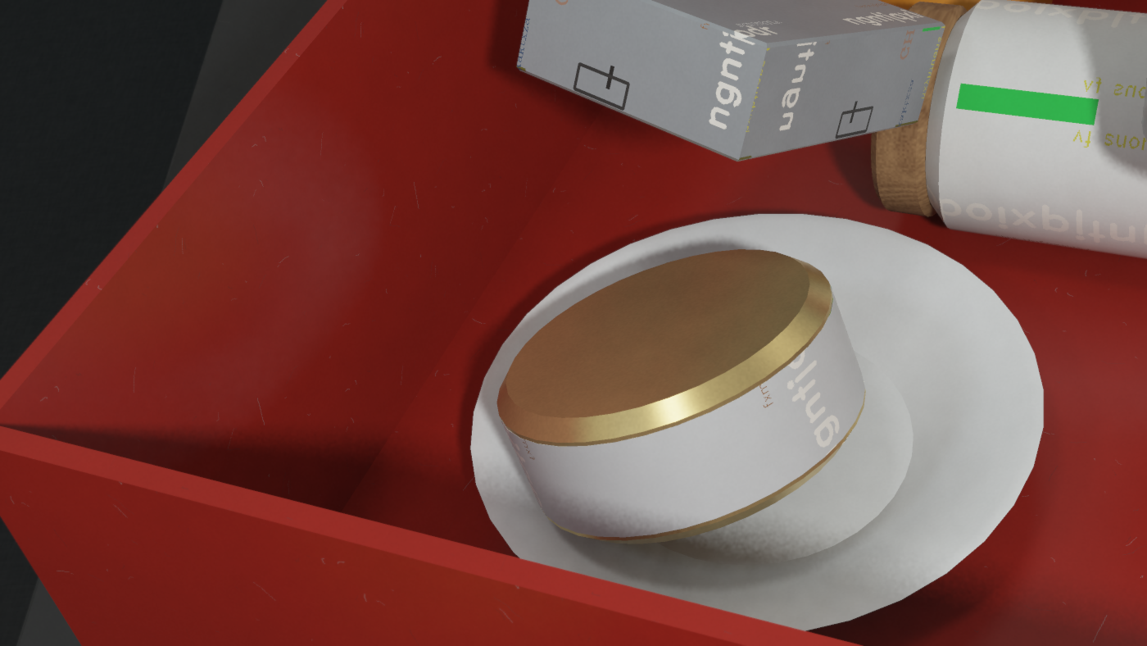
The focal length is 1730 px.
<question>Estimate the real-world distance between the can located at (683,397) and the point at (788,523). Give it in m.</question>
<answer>approx. 0.065 meters</answer>
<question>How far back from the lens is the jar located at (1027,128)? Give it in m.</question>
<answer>approx. 0.443 meters</answer>
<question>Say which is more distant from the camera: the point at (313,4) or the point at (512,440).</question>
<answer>the point at (313,4)</answer>
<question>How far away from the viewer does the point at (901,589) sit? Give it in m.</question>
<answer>approx. 0.387 meters</answer>
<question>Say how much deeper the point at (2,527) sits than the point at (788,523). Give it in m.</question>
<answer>approx. 1.067 meters</answer>
